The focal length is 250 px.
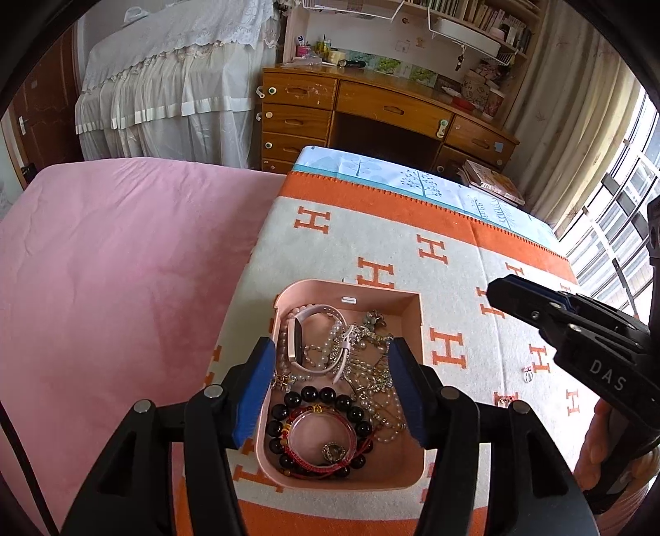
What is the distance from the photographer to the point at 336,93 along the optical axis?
33.44 inches

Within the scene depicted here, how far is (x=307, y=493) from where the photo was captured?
160 millimetres

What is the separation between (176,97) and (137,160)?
50.5 cm

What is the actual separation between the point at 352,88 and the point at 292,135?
0.364 m

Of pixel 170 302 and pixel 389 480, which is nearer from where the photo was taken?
pixel 389 480

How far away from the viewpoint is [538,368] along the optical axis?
0.812 ft

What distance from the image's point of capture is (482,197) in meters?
0.468

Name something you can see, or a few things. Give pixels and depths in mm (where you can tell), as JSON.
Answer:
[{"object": "pink jewelry tray", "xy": [412, 317], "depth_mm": 233}, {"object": "black bead bracelet", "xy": [317, 396]}, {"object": "pink sheet", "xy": [115, 256], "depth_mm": 402}, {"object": "pink-strapped watch", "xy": [295, 344], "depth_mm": 214}, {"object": "red cord bracelet", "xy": [305, 412]}, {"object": "orange-and-cream H-patterned blanket", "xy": [412, 230], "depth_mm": 355}]

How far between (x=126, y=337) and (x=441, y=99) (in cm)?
134.5

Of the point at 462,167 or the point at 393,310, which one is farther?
the point at 462,167

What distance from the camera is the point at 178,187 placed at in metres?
0.536

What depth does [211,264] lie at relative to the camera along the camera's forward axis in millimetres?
430

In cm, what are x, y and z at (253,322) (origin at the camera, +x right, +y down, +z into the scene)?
(-7.6, 4.3, 24.6)

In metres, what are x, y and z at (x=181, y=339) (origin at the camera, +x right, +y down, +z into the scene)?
(-0.231, 0.094, 0.343)

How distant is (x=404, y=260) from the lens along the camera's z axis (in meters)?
0.320

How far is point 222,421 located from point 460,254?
1.219 feet

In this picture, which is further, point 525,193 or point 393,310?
point 525,193

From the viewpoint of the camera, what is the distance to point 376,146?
1225 millimetres
